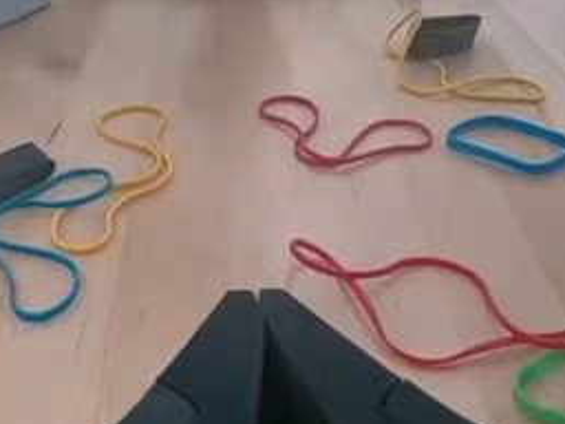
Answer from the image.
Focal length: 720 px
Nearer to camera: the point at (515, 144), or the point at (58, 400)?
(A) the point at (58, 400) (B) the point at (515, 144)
(A)
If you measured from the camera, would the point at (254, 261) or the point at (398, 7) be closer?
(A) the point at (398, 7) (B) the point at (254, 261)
(B)
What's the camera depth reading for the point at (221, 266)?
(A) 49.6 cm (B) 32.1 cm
(B)
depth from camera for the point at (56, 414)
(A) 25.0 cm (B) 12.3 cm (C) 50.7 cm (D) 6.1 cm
(A)
